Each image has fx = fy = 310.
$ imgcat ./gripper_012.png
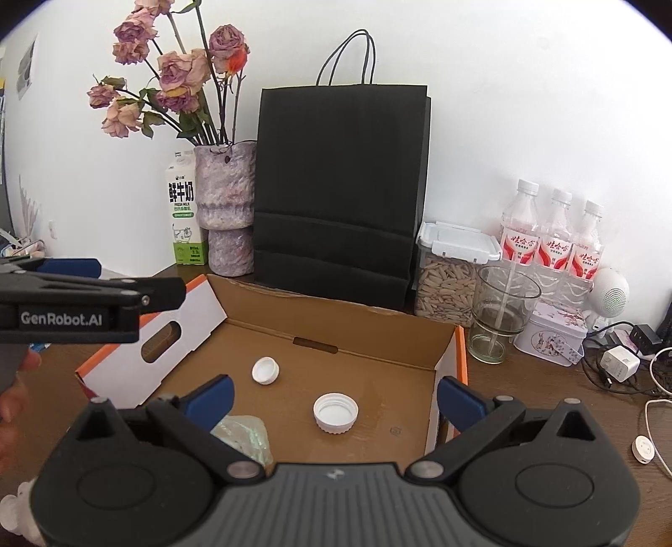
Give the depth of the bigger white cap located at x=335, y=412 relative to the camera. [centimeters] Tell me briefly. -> Roughly 28.1 centimeters from the viewpoint.
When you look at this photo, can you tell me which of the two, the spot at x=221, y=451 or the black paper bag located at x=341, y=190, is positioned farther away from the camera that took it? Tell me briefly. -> The black paper bag located at x=341, y=190, by depth.
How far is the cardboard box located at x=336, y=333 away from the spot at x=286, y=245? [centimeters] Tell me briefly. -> That's roughly 18.2 centimeters.
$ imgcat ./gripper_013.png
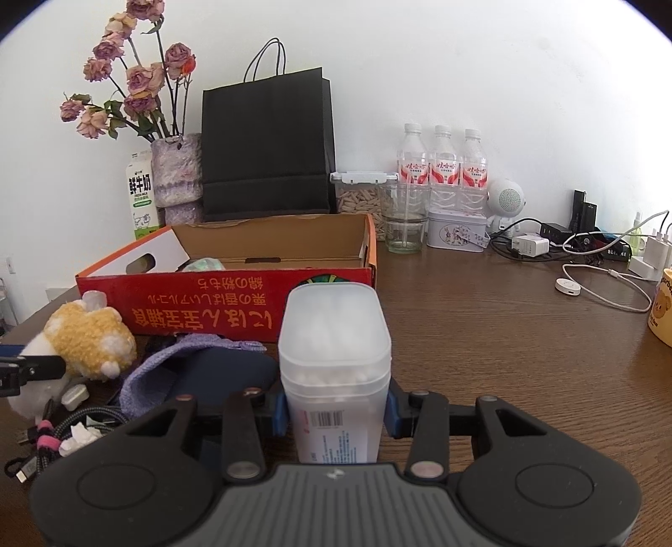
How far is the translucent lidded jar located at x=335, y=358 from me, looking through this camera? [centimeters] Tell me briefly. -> It's about 9.7 centimeters away.
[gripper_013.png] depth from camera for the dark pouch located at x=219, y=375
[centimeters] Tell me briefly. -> Around 16.8 centimeters.
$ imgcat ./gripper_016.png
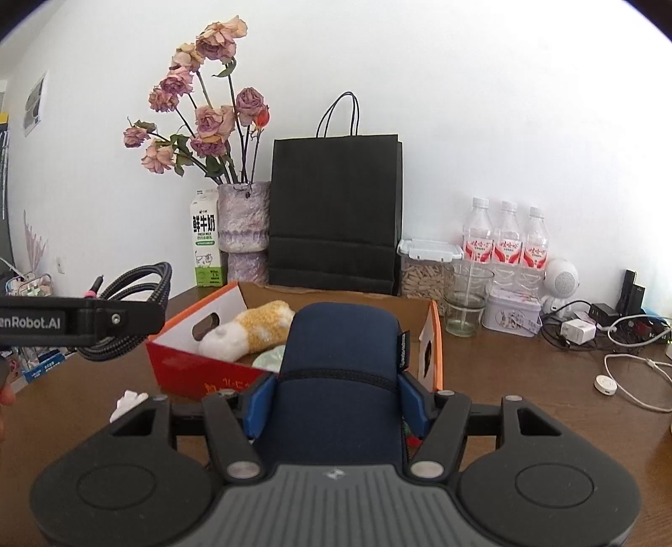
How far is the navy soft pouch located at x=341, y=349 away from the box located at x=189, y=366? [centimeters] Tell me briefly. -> Roughly 23.6 centimeters in a straight line.
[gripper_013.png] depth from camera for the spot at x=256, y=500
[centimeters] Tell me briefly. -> The spot at x=256, y=500 sits about 4.6 centimeters away.
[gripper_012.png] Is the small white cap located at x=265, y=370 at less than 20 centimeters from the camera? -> No
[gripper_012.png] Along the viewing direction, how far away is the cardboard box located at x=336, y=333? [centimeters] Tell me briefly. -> The depth is 37.0 centimeters.
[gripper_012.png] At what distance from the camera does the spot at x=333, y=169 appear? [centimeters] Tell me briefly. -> It's about 39.8 centimeters away.
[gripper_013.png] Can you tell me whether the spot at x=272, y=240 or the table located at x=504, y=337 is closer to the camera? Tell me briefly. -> I'd say the table located at x=504, y=337.
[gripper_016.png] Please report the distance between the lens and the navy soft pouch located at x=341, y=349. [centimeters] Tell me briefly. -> Estimated at 13.6 centimeters.
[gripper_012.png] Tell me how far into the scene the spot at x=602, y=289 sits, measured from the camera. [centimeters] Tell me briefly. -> 36.6 centimeters or so.
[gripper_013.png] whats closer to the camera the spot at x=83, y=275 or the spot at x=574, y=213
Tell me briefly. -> The spot at x=83, y=275.
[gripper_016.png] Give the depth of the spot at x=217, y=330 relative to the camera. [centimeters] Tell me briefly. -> It's roughly 37.1 centimeters from the lens.
